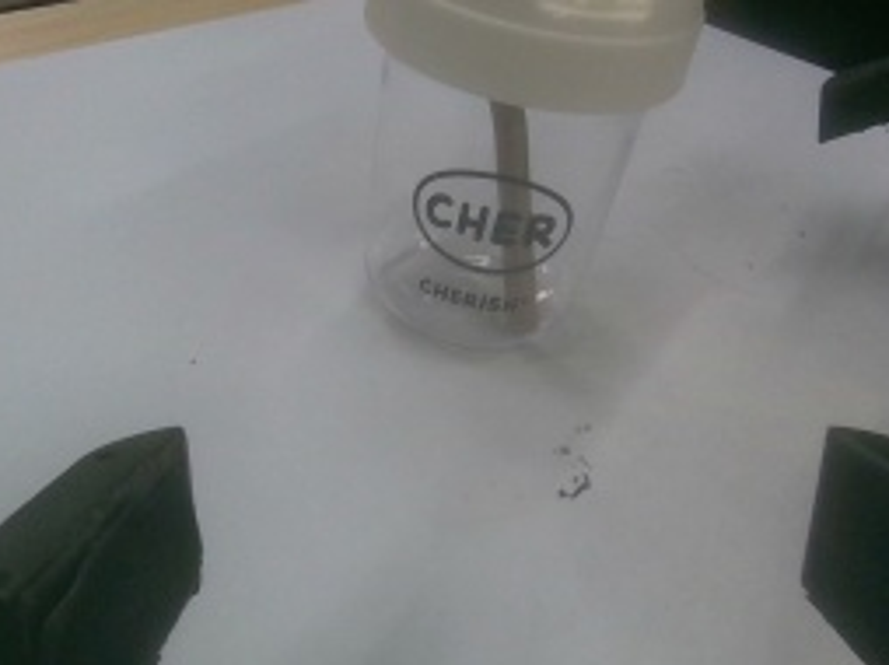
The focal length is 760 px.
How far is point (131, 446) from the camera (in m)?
0.089
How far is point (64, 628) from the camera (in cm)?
6.5
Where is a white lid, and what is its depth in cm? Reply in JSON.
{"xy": [582, 57], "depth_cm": 16.2}
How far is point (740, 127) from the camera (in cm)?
40.2
